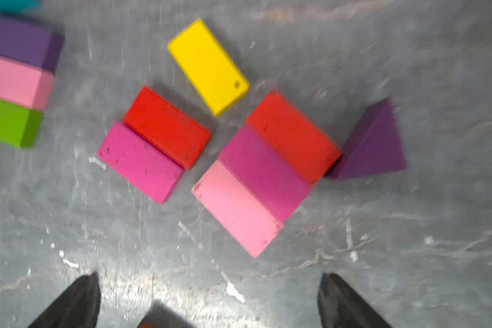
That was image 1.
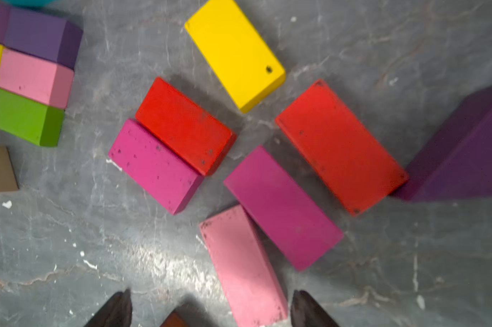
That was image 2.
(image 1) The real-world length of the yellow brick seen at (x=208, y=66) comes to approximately 6.2 centimetres.
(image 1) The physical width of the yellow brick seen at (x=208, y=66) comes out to 3.2 centimetres.
